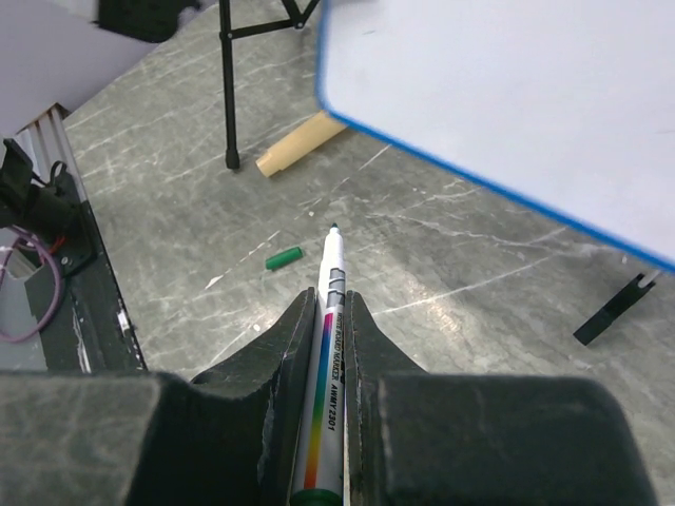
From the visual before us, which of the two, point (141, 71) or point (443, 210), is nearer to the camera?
point (443, 210)

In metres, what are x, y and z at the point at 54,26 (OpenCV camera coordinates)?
(-0.481, -0.370, 0.676)

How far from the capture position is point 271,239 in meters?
0.49

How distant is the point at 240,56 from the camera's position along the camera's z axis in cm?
65.1

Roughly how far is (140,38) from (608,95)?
36.7 cm

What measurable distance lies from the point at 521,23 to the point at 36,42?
80.5cm

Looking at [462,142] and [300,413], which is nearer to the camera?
[300,413]

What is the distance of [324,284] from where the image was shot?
146mm

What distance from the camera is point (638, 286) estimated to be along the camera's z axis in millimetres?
308

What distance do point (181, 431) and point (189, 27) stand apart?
0.85 metres

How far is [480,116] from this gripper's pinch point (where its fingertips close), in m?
0.14

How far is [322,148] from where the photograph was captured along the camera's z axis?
520 millimetres

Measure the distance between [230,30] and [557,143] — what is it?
0.43 m

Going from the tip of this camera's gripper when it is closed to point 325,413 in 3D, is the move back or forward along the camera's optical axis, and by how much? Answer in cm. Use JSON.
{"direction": "back", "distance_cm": 5.3}

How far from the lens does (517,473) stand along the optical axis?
0.100 ft

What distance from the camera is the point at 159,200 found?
0.57 metres

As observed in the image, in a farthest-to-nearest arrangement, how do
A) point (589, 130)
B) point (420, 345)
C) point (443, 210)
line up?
point (443, 210)
point (420, 345)
point (589, 130)

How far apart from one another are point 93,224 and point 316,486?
0.63 meters

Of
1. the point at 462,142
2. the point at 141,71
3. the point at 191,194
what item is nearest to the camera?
the point at 462,142

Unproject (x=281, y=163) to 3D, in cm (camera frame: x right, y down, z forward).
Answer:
(-7.9, -10.7, 50.7)

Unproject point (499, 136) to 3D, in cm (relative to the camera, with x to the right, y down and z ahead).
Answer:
(8.2, -6.1, 22.1)

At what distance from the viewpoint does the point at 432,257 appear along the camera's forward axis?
16.36 inches

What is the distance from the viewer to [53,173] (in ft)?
2.11

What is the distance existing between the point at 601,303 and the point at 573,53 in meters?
0.24

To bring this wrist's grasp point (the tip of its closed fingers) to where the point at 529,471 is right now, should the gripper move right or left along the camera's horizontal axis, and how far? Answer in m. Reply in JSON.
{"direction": "right", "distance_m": 0.019}

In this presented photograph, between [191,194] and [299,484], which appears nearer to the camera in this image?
[299,484]

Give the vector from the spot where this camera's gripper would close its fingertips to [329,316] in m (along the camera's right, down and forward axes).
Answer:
(0.000, 0.002, -0.020)
